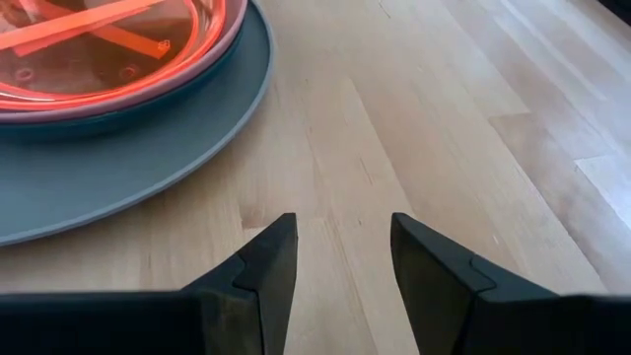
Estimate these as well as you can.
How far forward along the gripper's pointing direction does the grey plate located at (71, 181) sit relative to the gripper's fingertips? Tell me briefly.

About 1.6 inches along the axis.

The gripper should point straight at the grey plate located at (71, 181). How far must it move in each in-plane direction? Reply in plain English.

4.8 inches to the left and 0.1 inches up to line up with the grey plate located at (71, 181).

